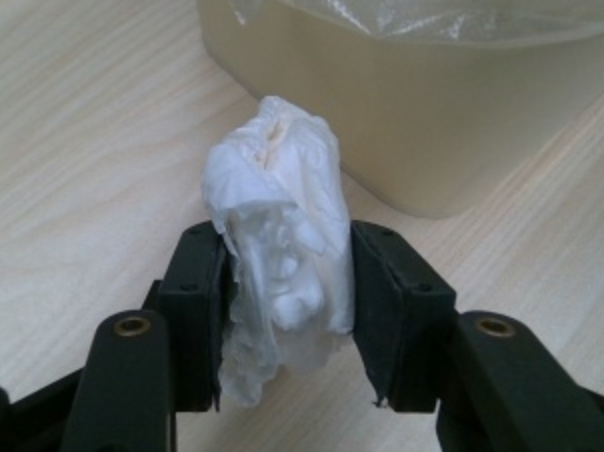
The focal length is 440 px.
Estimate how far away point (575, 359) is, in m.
0.136
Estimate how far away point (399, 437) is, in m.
0.127
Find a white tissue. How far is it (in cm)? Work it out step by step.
Position in the image: (271, 177)
Edge pixels: (230, 253), (348, 242)
Apparent size = √((348 − 230)² + (253 − 242)²) = 119 px
Actual size ≈ 2.6 cm
Depth = focal length × actual size / apparent size = 440 × 2.6 / 119 = 9.6 cm
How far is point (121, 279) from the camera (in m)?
0.147
